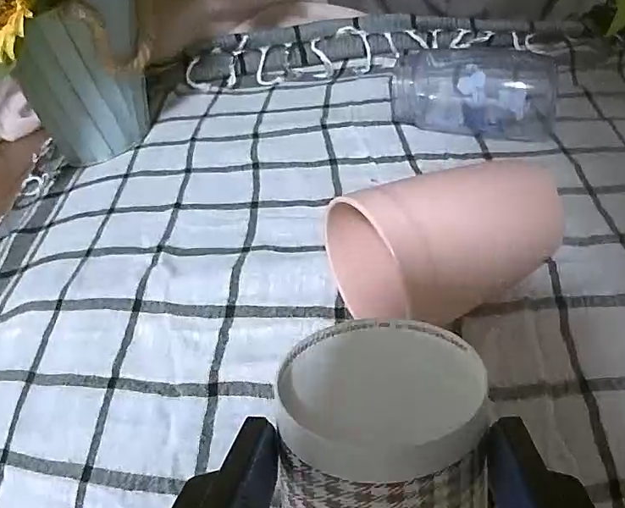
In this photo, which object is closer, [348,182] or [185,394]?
[185,394]

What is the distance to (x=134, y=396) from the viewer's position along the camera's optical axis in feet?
0.812

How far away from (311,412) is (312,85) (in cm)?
45.4

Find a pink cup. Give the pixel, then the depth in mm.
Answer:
(448, 240), 211 mm

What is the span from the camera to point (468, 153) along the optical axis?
372 millimetres

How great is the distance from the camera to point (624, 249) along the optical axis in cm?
26.8

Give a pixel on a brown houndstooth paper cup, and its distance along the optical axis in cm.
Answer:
(384, 489), 9.7 cm

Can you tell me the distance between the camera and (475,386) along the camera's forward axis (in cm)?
10.7

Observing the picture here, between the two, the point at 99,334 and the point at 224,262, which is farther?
the point at 224,262

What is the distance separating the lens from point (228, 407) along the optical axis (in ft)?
0.767

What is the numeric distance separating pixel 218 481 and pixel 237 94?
0.490 meters

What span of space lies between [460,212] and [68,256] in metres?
0.276

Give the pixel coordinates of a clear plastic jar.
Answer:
[473, 104]

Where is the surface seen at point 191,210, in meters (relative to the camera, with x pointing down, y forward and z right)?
(-0.032, 0.368, -0.087)

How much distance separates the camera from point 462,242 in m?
0.214

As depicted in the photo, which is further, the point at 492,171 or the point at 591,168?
the point at 591,168

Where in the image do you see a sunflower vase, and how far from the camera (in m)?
(84,79), 0.405 m

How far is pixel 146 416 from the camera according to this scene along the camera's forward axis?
0.776 feet

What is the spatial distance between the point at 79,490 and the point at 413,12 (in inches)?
20.37

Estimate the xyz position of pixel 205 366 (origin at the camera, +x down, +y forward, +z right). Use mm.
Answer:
(56, 255, -55)

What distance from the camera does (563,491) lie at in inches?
2.92
